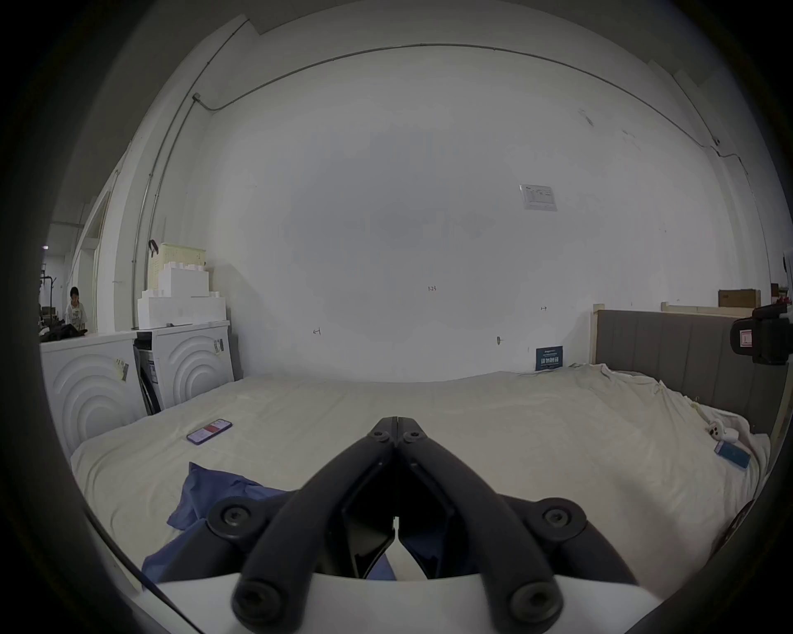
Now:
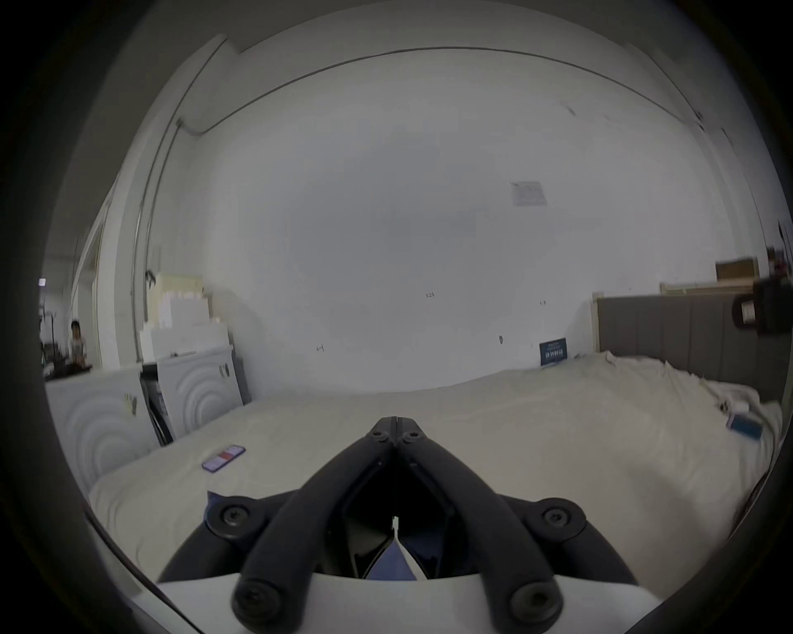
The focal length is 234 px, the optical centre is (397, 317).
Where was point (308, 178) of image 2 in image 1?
[322, 160]
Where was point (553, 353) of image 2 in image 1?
[548, 360]
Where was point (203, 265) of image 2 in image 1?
[208, 238]
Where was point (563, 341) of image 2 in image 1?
[559, 348]
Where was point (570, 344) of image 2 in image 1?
[567, 352]
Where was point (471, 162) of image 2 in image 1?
[487, 161]
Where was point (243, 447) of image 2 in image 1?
[230, 422]
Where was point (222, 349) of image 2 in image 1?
[219, 323]
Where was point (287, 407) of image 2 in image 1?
[278, 387]
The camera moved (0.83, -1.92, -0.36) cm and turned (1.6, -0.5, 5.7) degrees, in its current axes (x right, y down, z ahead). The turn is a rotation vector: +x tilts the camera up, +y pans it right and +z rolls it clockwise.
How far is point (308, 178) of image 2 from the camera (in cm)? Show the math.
In image 1: (322, 160)
Lens distortion: too large to triangulate
Depth ≈ 124.7 cm
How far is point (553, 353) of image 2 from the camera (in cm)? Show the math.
In image 1: (548, 360)
Lens distortion: too large to triangulate
Depth ≈ 110.9 cm
